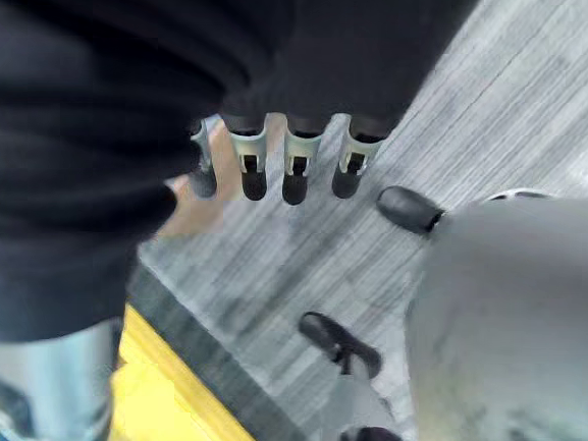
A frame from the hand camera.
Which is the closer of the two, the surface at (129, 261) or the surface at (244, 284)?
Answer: Should be the surface at (129, 261).
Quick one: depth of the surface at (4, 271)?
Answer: Around 5.9 cm.
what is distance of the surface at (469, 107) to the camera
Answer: It's 56.6 cm away.
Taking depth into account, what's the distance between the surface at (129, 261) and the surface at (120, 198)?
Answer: roughly 2.6 cm
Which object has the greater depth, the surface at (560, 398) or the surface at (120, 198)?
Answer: That's the surface at (560, 398).
